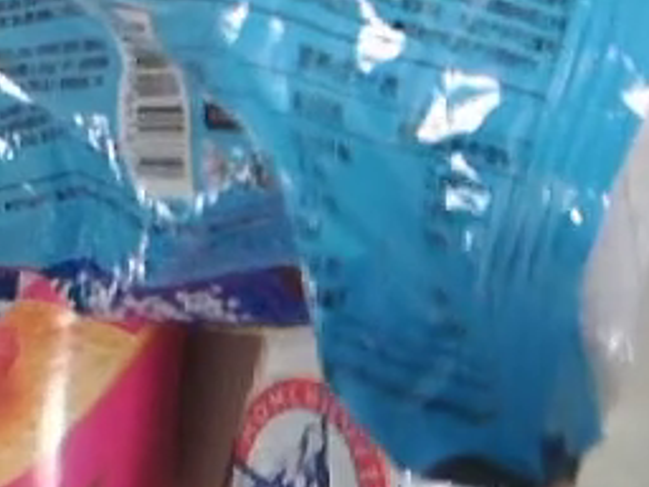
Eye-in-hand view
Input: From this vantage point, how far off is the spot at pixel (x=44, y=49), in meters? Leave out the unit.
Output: 0.193
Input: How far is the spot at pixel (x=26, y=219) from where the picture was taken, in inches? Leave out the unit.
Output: 8.4
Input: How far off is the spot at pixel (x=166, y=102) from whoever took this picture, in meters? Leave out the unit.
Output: 0.170
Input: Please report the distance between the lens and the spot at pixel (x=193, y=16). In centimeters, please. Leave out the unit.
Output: 13.6
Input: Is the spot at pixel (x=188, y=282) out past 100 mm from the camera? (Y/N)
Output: Y.
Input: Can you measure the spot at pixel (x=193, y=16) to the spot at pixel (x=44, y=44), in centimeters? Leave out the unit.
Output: 6.5
